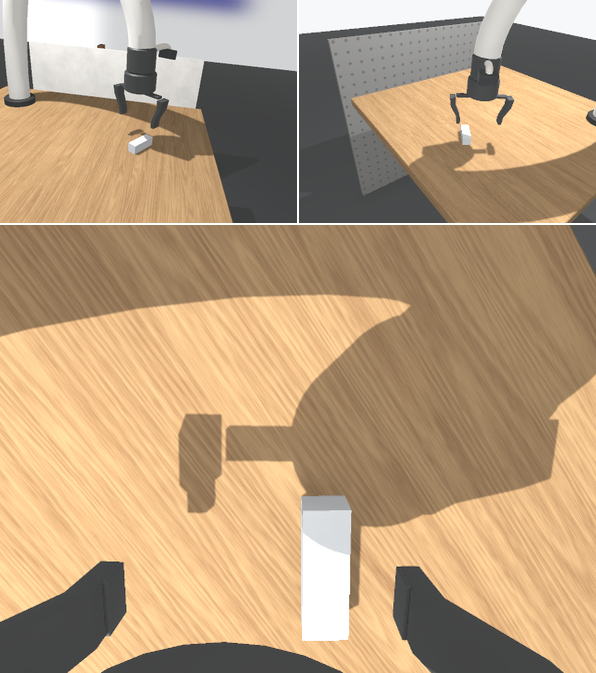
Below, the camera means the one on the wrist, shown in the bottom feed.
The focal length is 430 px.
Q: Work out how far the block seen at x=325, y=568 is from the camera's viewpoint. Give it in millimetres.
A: Somewhere near 198 mm.
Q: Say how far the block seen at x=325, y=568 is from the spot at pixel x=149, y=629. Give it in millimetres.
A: Somewhere around 104 mm.
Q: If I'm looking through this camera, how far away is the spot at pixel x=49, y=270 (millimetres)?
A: Depth: 191 mm.
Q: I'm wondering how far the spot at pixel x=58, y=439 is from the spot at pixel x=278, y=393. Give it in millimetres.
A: I'd say 108 mm.
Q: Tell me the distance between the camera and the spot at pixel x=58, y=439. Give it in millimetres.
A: Its depth is about 205 mm.
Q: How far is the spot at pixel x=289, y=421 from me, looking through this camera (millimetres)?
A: Around 207 mm.
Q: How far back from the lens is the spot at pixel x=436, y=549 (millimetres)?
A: That's 222 mm.
